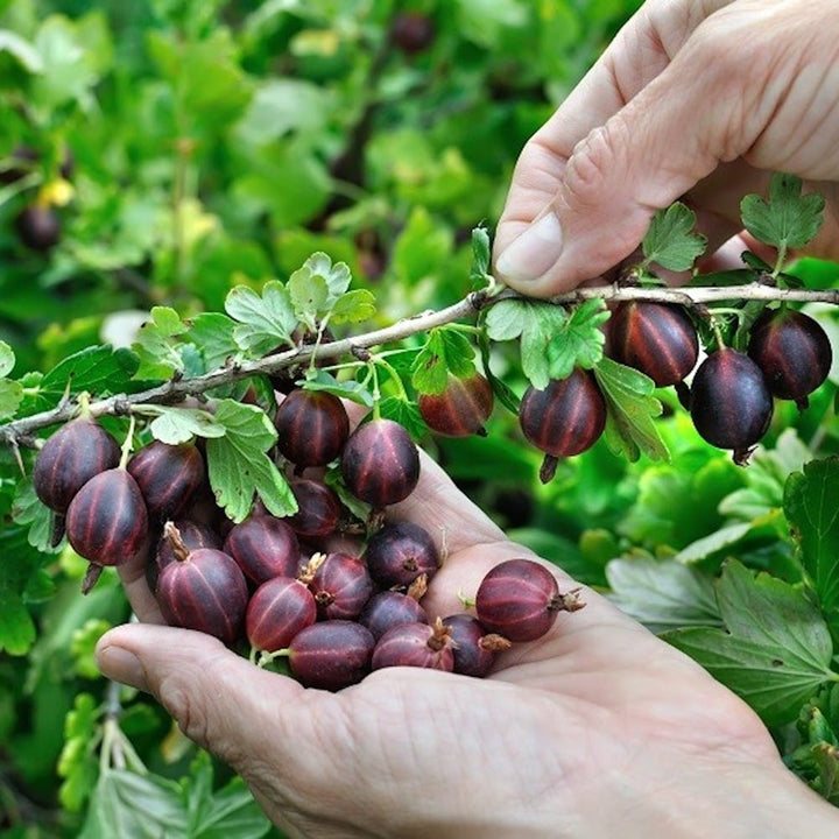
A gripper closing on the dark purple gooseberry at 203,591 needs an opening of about 0.8 in.
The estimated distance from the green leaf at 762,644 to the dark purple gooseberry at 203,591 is 5.2 in.
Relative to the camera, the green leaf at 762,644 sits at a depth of 16.7 in.
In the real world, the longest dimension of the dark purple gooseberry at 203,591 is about 1.1 in.
